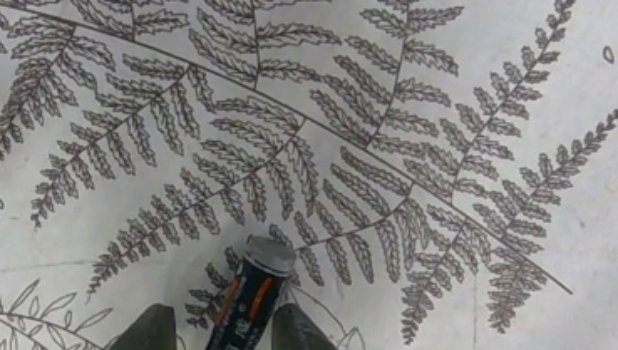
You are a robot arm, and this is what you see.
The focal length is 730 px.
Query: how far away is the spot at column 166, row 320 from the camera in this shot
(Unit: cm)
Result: 13.4
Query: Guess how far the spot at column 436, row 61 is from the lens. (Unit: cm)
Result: 14.3
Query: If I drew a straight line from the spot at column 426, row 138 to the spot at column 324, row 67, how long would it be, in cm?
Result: 2.4
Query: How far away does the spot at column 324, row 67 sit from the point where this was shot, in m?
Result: 0.142
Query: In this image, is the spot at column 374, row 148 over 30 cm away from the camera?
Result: no
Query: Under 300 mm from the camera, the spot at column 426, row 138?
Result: yes
